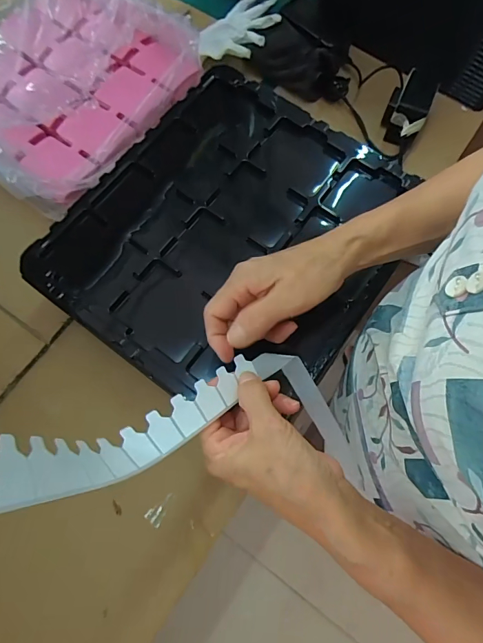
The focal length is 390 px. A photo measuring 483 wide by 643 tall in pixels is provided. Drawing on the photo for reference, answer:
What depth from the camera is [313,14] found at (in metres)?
0.64

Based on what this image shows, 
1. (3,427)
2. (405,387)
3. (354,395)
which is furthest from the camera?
(3,427)

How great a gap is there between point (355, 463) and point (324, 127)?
394 millimetres

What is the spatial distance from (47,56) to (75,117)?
5.89 inches

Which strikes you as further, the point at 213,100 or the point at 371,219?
the point at 213,100

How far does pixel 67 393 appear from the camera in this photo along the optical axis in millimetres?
496

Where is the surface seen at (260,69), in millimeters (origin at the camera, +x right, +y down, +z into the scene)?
(32, -411, 634)

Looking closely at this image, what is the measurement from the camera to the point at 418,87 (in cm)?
73.3

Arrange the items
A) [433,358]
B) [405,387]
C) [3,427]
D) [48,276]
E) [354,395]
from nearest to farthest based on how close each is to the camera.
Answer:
[433,358] → [405,387] → [354,395] → [48,276] → [3,427]

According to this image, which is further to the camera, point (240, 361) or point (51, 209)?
point (51, 209)

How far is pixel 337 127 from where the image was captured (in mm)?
652

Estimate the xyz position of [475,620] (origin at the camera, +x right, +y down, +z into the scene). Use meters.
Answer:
(0.138, 0.177, 0.230)

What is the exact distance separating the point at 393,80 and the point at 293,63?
0.515ft

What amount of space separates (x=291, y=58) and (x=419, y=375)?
59.2 cm

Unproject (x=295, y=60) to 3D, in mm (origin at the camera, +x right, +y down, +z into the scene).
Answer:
(86, -410, 609)

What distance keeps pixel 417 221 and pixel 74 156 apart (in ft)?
1.55

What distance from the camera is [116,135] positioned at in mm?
551

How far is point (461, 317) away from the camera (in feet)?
0.68

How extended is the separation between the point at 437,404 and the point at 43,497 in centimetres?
19.2

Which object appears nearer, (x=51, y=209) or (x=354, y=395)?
(x=354, y=395)

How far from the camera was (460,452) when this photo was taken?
7.34 inches

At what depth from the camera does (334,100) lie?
635mm

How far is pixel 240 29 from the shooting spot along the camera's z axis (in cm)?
62.7
